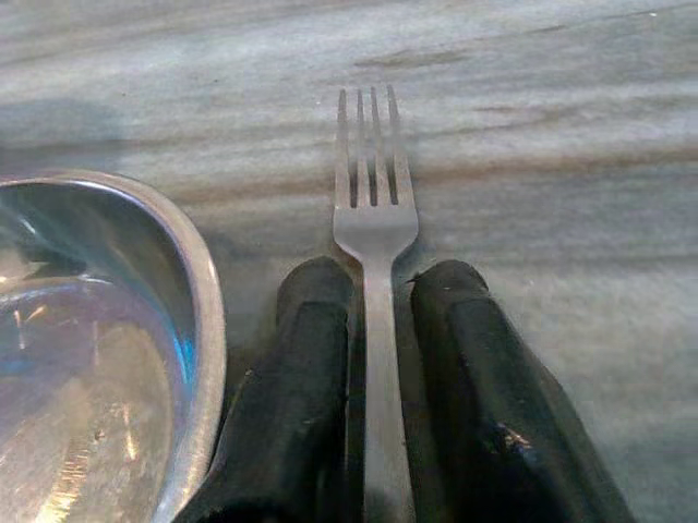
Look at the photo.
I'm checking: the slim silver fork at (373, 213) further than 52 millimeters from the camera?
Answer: yep
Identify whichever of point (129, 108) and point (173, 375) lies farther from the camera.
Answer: point (129, 108)
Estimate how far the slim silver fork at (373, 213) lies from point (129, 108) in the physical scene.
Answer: 123 millimeters
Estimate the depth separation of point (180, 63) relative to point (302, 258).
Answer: 86 millimeters
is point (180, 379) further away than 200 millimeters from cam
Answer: nope
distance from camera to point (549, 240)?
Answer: 107 millimeters
